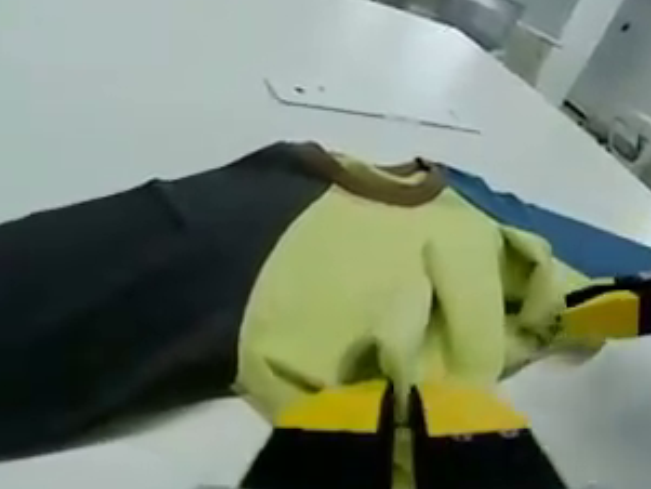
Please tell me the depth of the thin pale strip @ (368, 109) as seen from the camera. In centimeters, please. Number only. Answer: 48.7
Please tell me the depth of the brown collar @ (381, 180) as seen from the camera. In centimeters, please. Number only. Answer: 36.1
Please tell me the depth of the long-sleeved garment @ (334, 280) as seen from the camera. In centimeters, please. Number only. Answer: 27.0
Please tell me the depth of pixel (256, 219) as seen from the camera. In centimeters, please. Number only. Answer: 28.5
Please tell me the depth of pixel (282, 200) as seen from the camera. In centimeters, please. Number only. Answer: 30.7
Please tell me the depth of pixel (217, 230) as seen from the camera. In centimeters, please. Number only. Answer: 26.7
